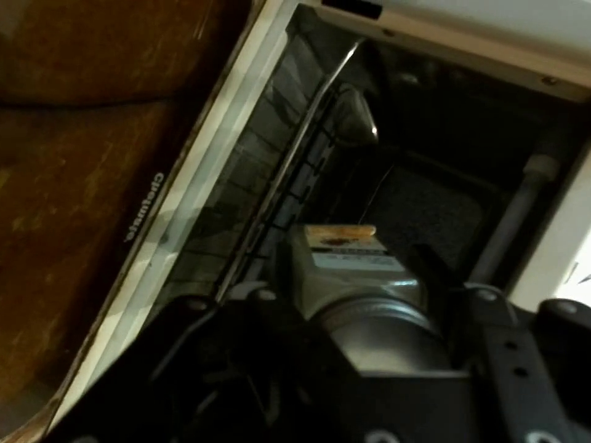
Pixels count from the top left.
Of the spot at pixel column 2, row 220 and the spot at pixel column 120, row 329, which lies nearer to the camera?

spot at pixel column 2, row 220

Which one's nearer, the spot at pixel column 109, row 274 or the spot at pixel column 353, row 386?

spot at pixel column 353, row 386

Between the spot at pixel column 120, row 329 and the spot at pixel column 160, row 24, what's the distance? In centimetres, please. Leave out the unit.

16.8

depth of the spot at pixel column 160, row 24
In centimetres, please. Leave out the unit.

21.4

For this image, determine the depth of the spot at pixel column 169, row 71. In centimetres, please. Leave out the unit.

23.2

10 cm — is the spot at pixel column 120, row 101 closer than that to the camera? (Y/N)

N

